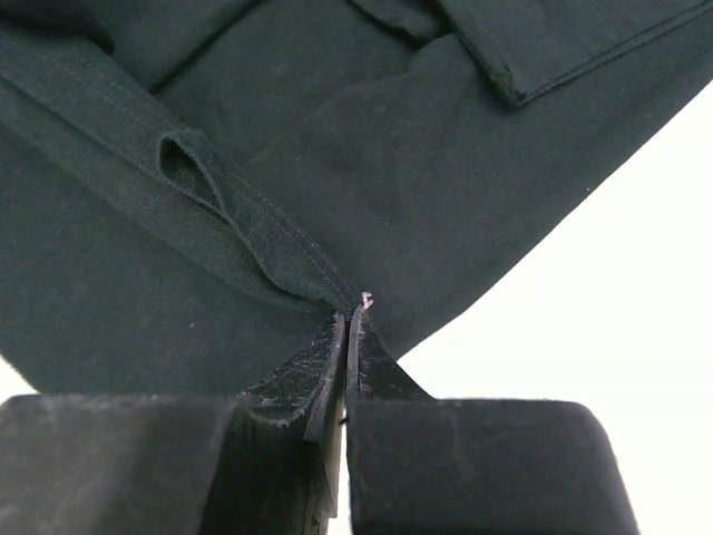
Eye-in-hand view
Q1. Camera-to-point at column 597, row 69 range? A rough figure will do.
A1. Approx. 0.21 m

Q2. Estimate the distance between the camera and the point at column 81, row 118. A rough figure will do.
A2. Approx. 0.17 m

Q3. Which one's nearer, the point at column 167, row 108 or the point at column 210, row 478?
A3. The point at column 210, row 478

